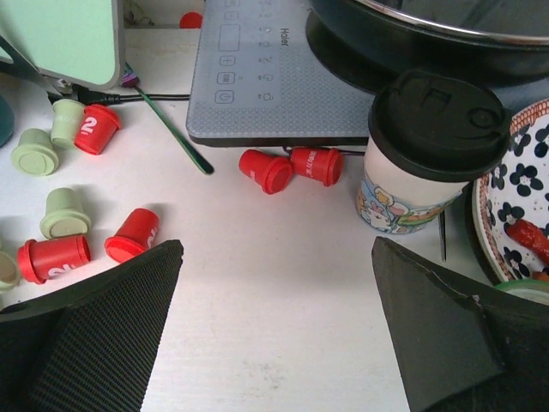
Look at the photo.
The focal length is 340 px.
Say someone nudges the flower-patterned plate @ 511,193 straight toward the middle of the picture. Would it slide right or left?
Left.
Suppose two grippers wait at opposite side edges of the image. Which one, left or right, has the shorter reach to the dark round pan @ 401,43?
Right.
